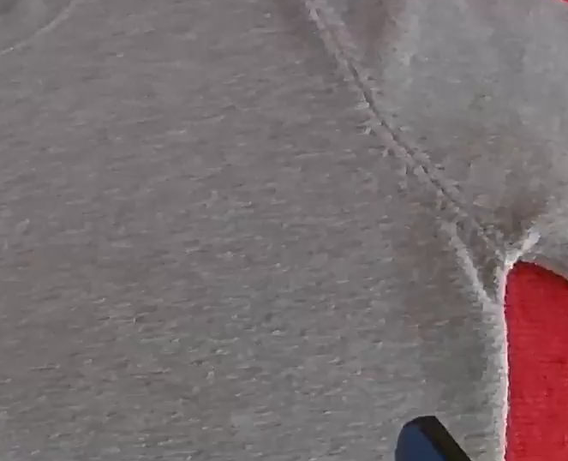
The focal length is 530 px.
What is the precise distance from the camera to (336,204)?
7.75 inches

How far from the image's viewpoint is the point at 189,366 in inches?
7.25

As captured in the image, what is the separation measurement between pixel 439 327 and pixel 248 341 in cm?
6.9

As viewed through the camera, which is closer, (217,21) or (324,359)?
(324,359)

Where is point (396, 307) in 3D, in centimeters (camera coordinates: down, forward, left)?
(2.7, 18.6, -4.1)

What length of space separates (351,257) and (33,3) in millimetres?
200

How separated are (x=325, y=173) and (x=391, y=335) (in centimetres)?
6.5

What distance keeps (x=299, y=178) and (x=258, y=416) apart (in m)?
0.088

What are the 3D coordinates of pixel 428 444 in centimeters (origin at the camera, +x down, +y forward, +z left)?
(4.1, 9.7, -3.0)

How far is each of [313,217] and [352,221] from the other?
1.5 cm

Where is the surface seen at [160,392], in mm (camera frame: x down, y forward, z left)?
(59, 182, 44)

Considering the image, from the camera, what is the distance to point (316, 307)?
0.617ft

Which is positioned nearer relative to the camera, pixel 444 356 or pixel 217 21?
pixel 444 356

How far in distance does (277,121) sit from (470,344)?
0.111 meters

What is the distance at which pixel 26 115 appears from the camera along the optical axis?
214 millimetres

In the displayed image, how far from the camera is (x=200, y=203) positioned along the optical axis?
199 mm

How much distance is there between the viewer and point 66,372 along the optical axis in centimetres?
18.4

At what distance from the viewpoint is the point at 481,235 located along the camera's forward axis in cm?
18.8

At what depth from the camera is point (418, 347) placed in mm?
182

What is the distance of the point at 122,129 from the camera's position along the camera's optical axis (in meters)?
0.209
